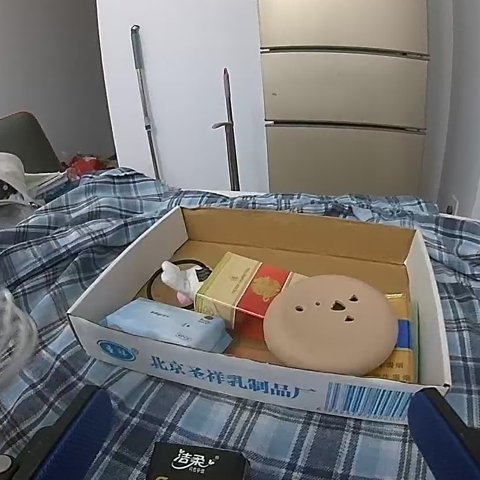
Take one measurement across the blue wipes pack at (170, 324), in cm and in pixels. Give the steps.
Actual size ≈ 8.2 cm
Opposite edges: (116, 310), (230, 340)
Size in pixels = √((230 − 116)² + (340 − 310)²) = 118 px
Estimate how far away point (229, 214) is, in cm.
34.2
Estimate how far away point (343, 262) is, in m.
0.325
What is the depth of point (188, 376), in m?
0.208
